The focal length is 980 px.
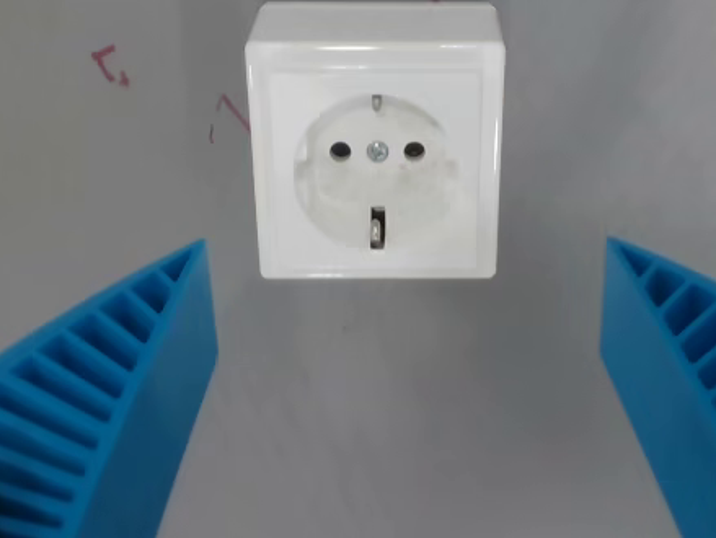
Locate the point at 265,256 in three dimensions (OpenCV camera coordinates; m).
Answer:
(-0.024, -0.003, 0.251)

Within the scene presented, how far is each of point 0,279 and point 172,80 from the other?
0.085 meters

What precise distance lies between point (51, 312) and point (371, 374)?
0.102 meters

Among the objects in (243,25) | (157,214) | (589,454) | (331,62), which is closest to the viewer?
(331,62)

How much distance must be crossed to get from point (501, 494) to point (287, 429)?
0.078 metres

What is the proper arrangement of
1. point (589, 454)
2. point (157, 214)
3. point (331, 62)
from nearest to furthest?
point (331, 62) → point (157, 214) → point (589, 454)

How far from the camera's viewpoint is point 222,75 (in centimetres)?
28.0

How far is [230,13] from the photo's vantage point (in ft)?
0.893

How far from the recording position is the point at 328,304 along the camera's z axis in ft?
1.020

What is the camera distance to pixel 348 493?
0.343m

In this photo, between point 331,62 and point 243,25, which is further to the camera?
point 243,25

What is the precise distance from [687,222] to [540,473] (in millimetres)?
101

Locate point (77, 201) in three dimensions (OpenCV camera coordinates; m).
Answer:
(-0.083, -0.020, 0.298)

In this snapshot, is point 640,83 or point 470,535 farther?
point 470,535

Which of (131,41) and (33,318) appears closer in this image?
(131,41)

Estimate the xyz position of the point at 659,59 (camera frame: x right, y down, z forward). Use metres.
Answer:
(0.085, -0.059, 0.274)

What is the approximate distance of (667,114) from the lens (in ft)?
0.923

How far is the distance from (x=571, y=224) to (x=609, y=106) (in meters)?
0.037

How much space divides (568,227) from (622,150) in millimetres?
28

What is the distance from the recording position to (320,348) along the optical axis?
318mm

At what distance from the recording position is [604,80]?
27.7 cm

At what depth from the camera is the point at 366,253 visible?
0.248 metres

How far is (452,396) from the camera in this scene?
32.5 cm
